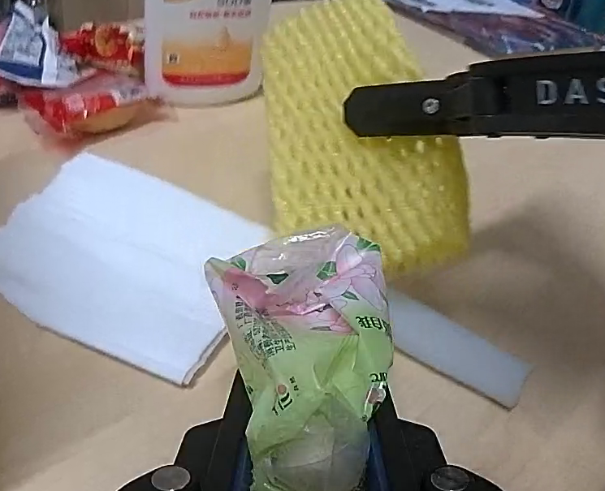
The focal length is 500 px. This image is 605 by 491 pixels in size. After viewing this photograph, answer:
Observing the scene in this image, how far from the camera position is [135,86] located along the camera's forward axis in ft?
0.92

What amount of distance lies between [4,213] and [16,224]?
0.095 ft

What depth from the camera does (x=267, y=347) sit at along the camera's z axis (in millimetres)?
100

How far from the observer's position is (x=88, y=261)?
0.624 ft

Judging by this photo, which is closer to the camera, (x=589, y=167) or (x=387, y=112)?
(x=387, y=112)

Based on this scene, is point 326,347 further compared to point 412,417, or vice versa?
point 412,417

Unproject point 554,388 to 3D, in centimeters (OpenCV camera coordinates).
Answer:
(10.4, 5.9, 18.2)

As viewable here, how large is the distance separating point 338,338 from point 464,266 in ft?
0.48

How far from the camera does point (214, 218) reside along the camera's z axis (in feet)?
0.70

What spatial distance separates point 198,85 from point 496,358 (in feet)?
0.77

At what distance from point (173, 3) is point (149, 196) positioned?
0.425 feet

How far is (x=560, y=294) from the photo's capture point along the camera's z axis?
0.741ft

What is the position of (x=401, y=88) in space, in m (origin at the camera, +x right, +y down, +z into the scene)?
(0.033, -0.052, 0.158)

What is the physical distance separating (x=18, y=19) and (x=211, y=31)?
0.17m

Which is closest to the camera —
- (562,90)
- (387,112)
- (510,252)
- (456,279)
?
(562,90)

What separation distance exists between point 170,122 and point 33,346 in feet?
0.57

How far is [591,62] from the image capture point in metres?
0.09

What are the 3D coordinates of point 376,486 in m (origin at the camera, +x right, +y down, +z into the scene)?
(0.014, 0.044, 0.084)

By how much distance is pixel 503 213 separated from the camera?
271 millimetres

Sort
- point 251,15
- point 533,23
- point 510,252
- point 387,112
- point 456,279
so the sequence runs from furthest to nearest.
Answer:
point 533,23
point 251,15
point 510,252
point 456,279
point 387,112

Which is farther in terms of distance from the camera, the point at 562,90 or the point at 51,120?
the point at 51,120

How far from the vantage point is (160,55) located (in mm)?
287

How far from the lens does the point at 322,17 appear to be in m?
0.19
